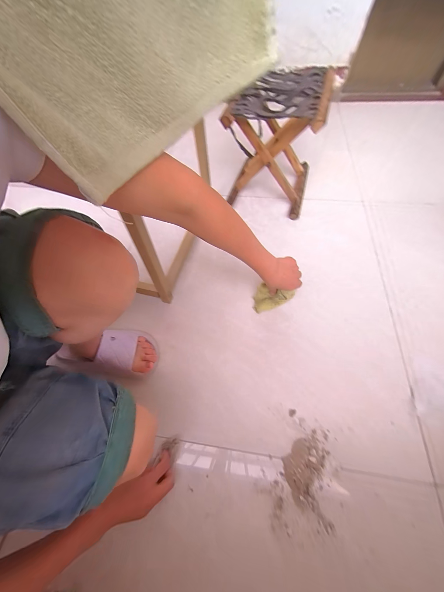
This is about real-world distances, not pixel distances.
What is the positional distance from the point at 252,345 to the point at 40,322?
43.7 cm

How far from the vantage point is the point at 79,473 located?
0.788ft

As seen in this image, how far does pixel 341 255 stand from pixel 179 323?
0.542m

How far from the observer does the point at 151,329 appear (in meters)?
0.563

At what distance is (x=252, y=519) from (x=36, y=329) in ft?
1.603

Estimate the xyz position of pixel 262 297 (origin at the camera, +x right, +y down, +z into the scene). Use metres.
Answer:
(0.110, 0.005, 0.561)

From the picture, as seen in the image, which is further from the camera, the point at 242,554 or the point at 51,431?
the point at 242,554

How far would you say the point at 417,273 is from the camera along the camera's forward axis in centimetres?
61.7

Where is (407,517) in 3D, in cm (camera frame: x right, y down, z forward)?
(34.0, 40.6, 38.2)

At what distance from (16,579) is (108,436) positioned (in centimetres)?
16.9

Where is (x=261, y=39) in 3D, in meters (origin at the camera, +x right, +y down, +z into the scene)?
(0.047, -0.304, 0.247)

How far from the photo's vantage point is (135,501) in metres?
0.360

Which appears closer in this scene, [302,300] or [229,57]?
[229,57]

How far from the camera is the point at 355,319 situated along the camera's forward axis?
0.557 m

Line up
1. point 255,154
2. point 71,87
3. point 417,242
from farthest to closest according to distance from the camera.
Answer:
point 255,154 > point 417,242 > point 71,87

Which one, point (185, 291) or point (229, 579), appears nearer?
point (229, 579)

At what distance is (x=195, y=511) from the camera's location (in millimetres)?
398

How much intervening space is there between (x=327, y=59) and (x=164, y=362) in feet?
5.123

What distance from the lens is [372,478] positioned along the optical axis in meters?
0.407

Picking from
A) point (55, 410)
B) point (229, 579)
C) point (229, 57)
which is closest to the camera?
point (229, 57)

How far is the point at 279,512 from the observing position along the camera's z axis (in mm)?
393

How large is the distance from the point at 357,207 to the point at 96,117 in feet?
2.718

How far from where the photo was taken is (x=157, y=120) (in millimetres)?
189
